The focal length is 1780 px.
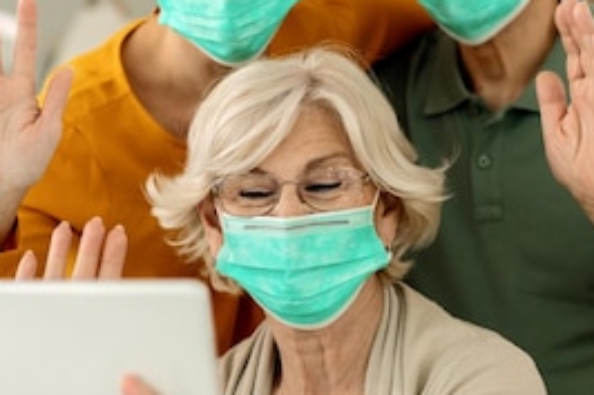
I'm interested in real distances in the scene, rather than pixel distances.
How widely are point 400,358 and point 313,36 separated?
22.1 inches

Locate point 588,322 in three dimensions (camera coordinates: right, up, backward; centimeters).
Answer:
(33, -14, -207)

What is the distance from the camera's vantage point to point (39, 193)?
2042 millimetres

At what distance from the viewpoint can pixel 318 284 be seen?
1711 mm

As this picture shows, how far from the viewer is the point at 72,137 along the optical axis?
2063 millimetres

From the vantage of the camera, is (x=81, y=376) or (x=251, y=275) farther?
(x=251, y=275)

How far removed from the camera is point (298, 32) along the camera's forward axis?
85.6 inches

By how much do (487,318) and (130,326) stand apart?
101 centimetres

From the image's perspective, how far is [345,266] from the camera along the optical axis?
173 centimetres

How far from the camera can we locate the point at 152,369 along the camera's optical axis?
1152mm

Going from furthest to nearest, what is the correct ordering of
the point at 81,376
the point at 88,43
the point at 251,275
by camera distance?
the point at 88,43, the point at 251,275, the point at 81,376

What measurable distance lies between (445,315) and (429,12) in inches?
19.6

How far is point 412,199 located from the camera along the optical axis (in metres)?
1.83

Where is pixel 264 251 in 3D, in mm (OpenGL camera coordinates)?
(-31, -51, -1712)

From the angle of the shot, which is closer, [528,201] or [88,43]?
[528,201]

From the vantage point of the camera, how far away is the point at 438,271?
6.96 feet

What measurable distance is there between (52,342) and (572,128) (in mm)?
786

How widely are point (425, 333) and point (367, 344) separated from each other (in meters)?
0.07

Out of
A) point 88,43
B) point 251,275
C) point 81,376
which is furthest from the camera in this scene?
point 88,43

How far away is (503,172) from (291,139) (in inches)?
16.9

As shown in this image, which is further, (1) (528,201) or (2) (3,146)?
(1) (528,201)

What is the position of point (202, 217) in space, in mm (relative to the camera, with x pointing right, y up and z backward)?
(-98, -21, -1837)

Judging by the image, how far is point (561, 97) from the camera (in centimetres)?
183
